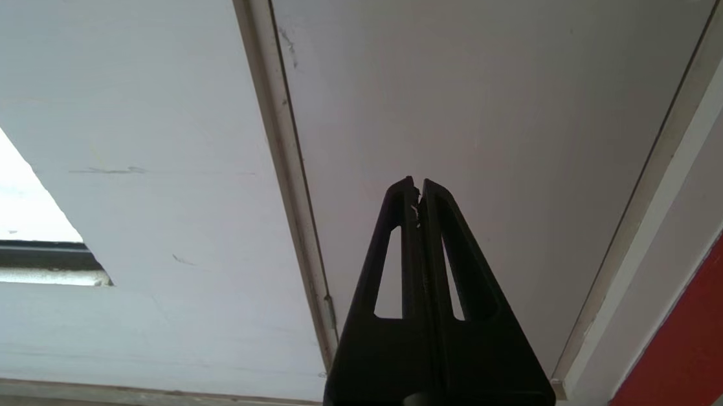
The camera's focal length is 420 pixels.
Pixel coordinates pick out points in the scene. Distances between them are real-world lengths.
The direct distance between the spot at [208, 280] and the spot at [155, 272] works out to 104 millimetres.
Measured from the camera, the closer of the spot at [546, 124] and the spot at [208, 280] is the spot at [546, 124].
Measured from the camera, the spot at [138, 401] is 1209 millimetres away.
